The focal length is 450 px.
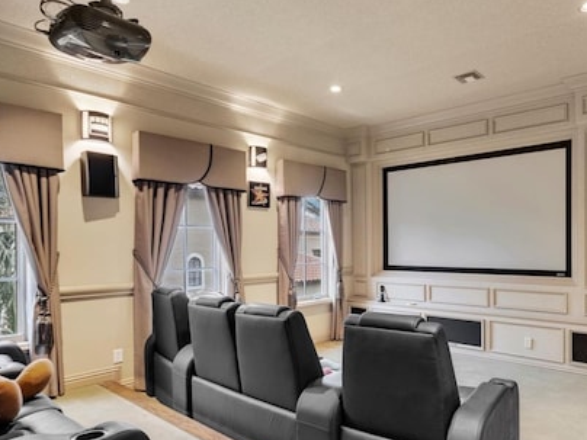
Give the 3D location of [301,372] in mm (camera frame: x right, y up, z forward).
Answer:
(47, -780, 2250)

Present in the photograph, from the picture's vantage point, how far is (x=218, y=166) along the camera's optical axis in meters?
4.65

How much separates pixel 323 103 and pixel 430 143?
138 cm

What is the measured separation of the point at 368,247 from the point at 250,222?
1.72 meters

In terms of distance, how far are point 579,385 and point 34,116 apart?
4.84 m

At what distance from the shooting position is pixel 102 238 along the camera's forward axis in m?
4.00

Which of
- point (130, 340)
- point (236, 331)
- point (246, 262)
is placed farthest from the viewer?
point (246, 262)

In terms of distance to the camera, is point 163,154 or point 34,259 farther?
point 163,154

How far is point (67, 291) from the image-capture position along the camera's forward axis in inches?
149

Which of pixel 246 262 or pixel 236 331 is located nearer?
pixel 236 331

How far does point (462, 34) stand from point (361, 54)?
2.71ft

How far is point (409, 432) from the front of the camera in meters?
1.79

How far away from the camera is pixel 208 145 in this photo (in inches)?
182

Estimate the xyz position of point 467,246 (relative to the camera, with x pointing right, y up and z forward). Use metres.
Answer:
(2.01, -0.30, 4.91)

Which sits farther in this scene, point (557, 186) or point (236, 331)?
point (557, 186)

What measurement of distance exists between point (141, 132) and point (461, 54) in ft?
9.11

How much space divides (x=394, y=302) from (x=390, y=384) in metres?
3.78

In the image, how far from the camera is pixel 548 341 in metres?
4.05

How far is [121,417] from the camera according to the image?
3.13 m

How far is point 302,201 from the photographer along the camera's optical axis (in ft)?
18.7

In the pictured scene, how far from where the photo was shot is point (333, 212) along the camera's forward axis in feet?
19.4

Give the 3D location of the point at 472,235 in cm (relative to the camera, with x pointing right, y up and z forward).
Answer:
(205, -18, 486)

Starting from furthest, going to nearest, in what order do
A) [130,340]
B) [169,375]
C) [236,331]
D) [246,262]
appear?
[246,262] > [130,340] > [169,375] > [236,331]
